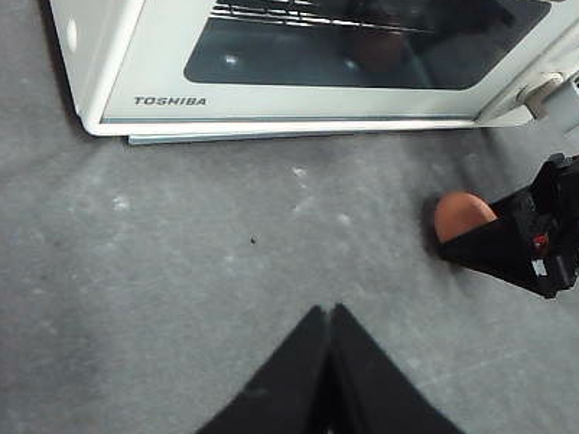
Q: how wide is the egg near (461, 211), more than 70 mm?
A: No.
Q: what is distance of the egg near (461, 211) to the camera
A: The depth is 45.8 cm.
